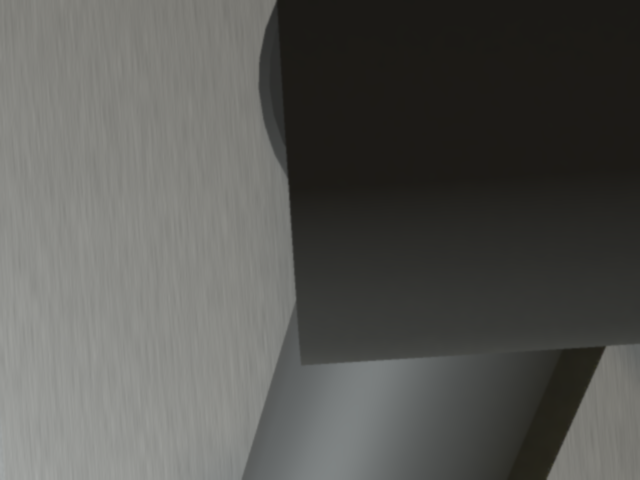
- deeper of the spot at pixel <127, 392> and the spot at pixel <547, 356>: The spot at pixel <127, 392>
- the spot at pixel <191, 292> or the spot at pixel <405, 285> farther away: The spot at pixel <191, 292>
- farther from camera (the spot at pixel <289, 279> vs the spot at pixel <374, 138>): The spot at pixel <289, 279>
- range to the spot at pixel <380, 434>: 59 centimeters
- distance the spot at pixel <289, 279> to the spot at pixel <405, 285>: 41 centimeters
